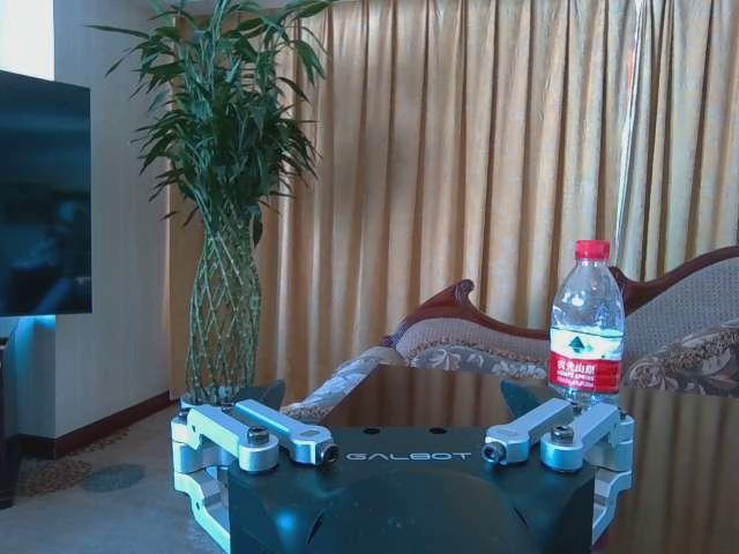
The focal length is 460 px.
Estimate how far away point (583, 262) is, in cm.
44.5
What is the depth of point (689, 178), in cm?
216.8
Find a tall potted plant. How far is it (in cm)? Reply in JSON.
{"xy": [224, 129], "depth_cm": 181.5}
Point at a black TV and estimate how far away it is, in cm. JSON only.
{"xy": [44, 114], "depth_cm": 179.9}
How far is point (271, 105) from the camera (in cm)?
197.3
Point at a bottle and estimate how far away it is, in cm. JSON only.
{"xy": [586, 334], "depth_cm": 43.6}
